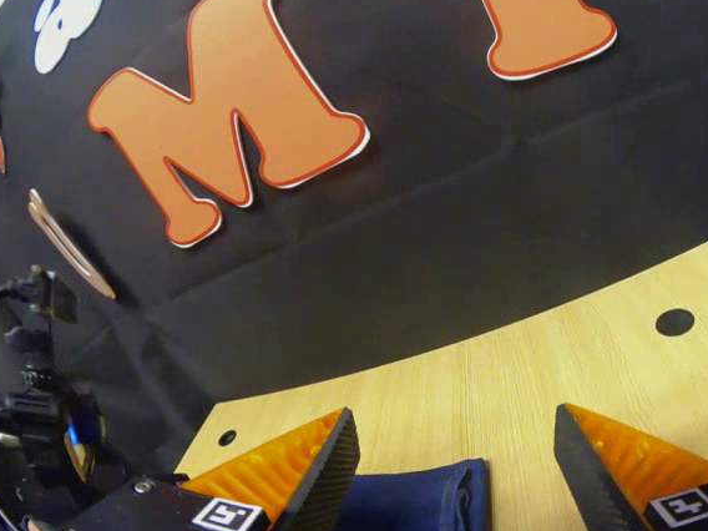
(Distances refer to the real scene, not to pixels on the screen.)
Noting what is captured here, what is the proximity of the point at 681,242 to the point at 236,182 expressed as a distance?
0.669 metres

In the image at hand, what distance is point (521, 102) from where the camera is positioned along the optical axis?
383mm

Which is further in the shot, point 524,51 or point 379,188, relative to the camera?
point 379,188

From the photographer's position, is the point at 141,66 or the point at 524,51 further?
the point at 141,66

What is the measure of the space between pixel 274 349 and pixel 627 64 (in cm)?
75.0

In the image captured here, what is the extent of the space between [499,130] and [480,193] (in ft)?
0.310

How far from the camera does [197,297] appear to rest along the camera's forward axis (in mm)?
666

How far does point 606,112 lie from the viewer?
368 millimetres

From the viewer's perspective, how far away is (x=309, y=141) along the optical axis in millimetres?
450

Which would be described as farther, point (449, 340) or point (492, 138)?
point (449, 340)

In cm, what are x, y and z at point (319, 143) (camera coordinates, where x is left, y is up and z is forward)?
(4.5, 16.0, 45.0)

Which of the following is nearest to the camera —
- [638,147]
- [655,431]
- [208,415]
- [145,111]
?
[655,431]

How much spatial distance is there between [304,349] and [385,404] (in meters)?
0.185

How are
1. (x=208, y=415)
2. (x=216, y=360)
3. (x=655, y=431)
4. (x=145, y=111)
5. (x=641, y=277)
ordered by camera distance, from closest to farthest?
1. (x=655, y=431)
2. (x=145, y=111)
3. (x=641, y=277)
4. (x=216, y=360)
5. (x=208, y=415)

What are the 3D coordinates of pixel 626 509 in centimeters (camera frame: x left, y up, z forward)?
(-6.2, -7.2, 6.4)

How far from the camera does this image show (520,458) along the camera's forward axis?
38.0 cm

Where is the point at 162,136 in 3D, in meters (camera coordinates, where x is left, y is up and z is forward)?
(0.273, 0.190, 0.480)

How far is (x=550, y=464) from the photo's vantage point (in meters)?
0.347

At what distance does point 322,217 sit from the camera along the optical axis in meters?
0.517

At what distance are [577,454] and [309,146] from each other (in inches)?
17.24

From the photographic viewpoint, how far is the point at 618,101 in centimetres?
35.5

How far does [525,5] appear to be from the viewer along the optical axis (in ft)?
1.019

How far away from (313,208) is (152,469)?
100.4 cm
